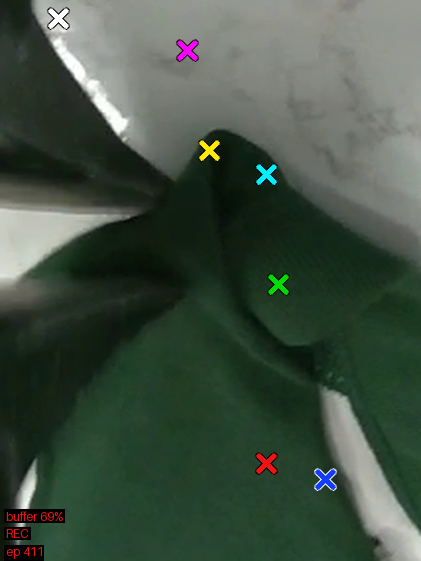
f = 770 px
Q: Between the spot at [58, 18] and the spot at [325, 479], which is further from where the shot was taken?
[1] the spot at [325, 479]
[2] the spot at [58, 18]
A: 1
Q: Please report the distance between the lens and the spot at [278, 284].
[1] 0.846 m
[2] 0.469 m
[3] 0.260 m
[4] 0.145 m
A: 4
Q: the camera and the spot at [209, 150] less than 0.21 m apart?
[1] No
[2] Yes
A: 2
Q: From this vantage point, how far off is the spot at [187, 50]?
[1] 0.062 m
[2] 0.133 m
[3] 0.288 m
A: 2
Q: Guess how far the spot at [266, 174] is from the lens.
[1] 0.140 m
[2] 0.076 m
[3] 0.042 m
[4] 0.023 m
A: 1
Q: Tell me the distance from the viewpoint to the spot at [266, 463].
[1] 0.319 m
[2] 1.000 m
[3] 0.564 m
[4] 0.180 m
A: 4
